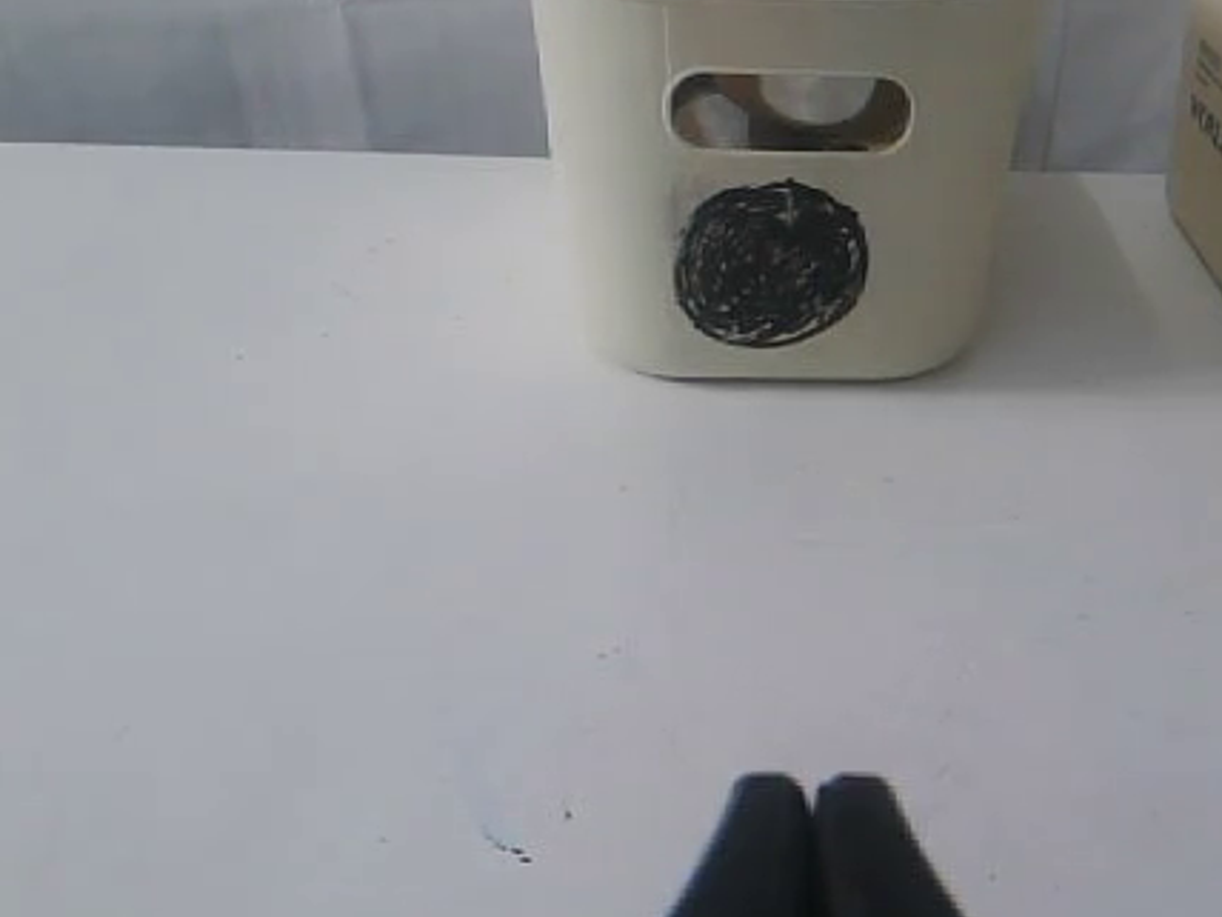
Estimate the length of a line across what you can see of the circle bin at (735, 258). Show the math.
Physical span ~ 15.5 cm
Edge pixels: (549, 129), (1015, 129)
Apparent span = 1015 - 549 = 466 px
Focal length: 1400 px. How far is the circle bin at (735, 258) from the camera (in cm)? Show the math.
Depth = focal length * physical span / apparent span = 1400 * 15.5 / 466 = 46.6 cm
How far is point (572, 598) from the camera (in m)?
0.410
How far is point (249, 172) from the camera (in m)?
0.667
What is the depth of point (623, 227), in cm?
47.4
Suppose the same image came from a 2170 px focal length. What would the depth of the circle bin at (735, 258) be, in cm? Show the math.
Depth = focal length * physical span / apparent span = 2170 * 15.5 / 466 = 72.2 cm
